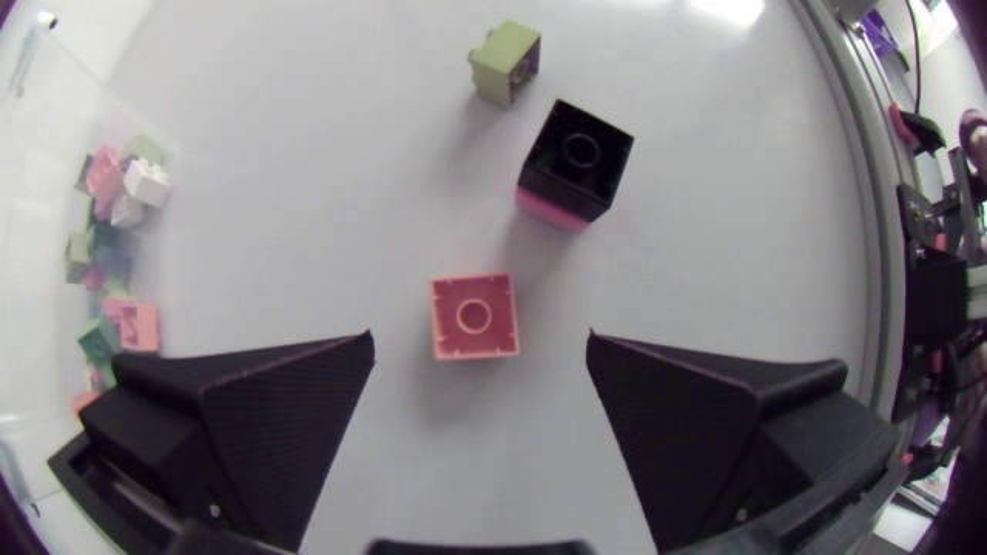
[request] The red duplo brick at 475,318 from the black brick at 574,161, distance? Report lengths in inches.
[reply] Around 2.7 in, point to point.
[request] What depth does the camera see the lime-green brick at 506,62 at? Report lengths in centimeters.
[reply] That's 13.5 cm.
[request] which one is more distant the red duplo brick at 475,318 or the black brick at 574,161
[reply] The red duplo brick.
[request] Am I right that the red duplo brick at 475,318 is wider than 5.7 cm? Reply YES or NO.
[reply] NO
